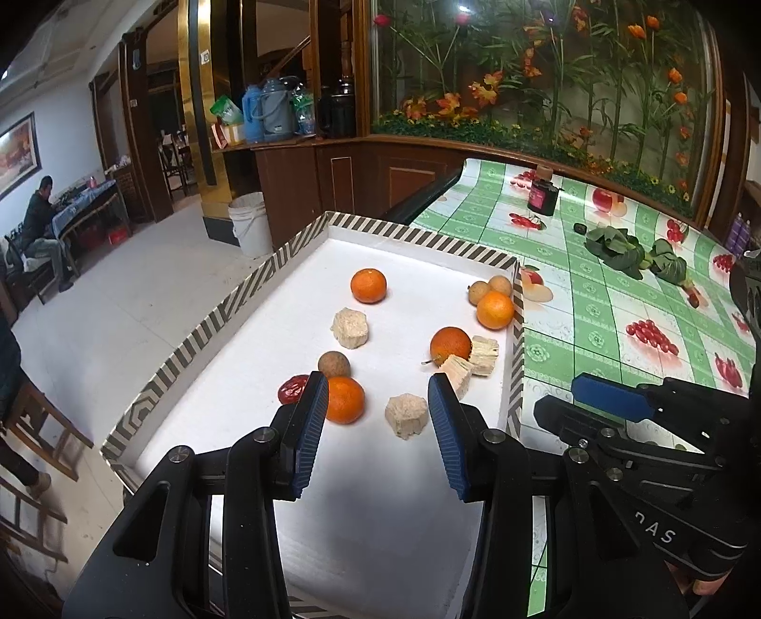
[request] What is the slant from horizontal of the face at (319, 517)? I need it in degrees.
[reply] 2
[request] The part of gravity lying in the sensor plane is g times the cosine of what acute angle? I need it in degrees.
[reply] 42
